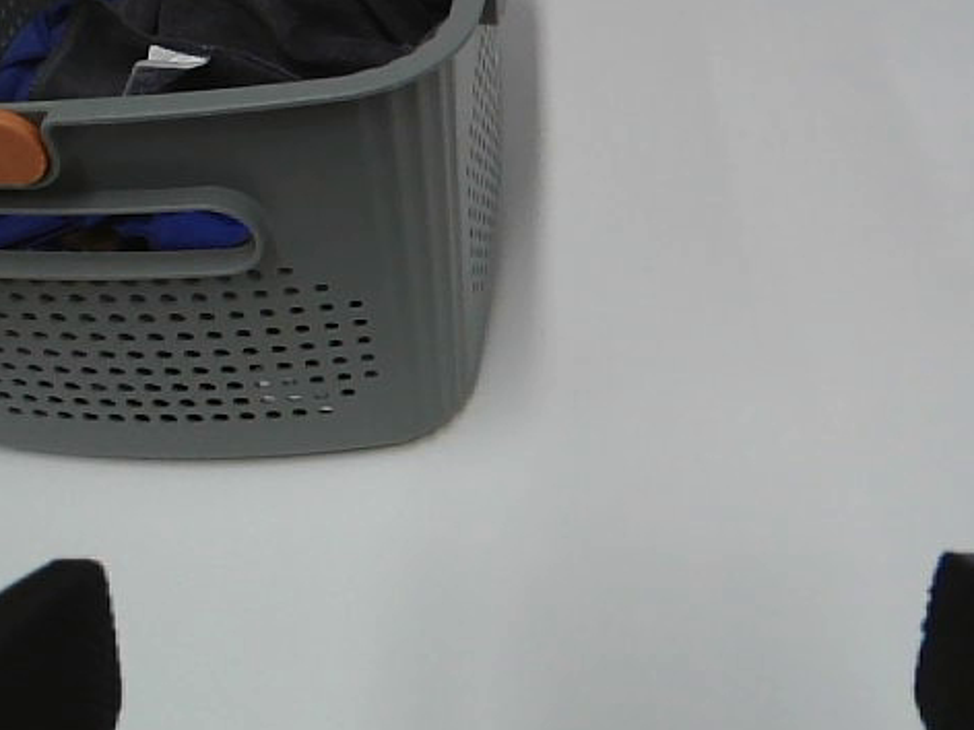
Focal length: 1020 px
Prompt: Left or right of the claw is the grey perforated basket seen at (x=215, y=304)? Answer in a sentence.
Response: To bring the tool in line with the grey perforated basket seen at (x=215, y=304), nudge it left.

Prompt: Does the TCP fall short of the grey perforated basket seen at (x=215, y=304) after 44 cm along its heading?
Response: Nope

